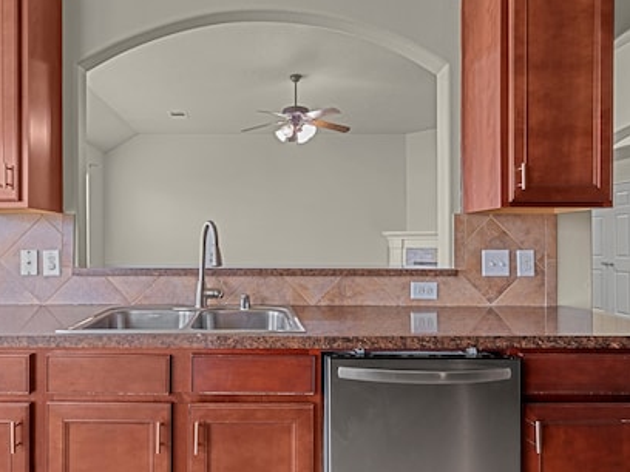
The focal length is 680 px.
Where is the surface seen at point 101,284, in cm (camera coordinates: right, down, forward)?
(-92, 21, 287)

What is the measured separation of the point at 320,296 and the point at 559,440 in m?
1.14

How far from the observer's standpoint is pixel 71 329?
212 cm

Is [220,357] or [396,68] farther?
[396,68]

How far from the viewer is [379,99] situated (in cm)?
724

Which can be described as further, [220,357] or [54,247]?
[54,247]

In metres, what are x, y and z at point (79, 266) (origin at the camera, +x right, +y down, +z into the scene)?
(-1.03, 0.13, 2.90)

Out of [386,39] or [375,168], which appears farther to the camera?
[375,168]

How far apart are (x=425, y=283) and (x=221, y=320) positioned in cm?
89

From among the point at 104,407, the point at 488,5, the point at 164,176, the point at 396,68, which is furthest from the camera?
the point at 164,176

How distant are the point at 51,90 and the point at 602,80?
2.08 metres

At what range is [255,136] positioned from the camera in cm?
911

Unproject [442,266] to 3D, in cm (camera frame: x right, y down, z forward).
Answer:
(56, 13, 306)

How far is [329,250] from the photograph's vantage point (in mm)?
9274

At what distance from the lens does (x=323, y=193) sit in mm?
9203

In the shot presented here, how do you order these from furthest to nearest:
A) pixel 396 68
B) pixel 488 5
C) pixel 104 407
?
pixel 396 68 → pixel 488 5 → pixel 104 407

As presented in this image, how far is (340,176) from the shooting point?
9.22 m

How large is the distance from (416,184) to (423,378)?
24.1 ft

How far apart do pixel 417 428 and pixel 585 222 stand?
1444 millimetres

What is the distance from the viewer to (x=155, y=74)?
236 inches

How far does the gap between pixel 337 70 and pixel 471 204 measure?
3457 millimetres

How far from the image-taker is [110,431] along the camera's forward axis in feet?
6.72

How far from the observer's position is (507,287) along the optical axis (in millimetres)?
3010
